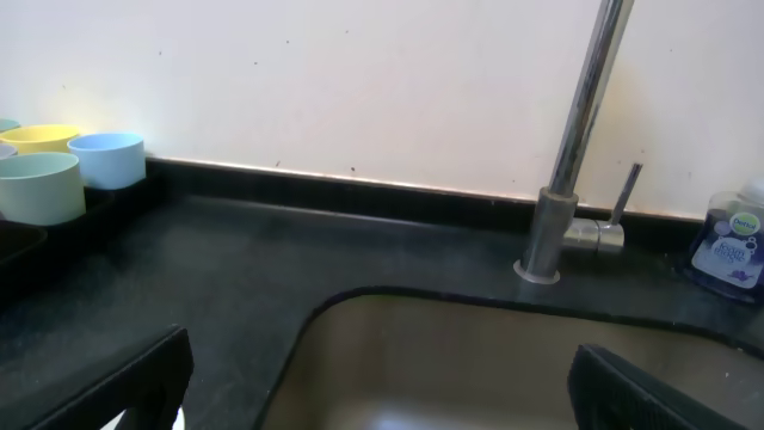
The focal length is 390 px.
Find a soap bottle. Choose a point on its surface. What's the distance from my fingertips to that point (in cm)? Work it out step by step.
Where the fingertips would meet: pixel (381, 357), depth ≈ 9.7 cm
Soap bottle: pixel (725, 262), depth ≈ 39.3 cm
Ahead = object depth - fingertip depth = 39.3 - 9.7 = 29.6 cm
Right of the fingertips ≈ 34.9 cm
Down from the fingertips ≈ 0.9 cm
Distance = √(ahead² + right² + down²) = √(29.6² + 34.9² + 0.9²) = 45.8 cm
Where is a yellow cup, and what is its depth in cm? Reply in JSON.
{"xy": [36, 137], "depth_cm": 48.0}
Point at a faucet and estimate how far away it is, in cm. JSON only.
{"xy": [561, 232], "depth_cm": 38.1}
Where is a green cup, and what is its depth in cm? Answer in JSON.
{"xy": [41, 180], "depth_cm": 36.4}
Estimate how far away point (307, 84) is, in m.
0.46
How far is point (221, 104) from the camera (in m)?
0.48
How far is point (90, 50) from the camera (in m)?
0.48
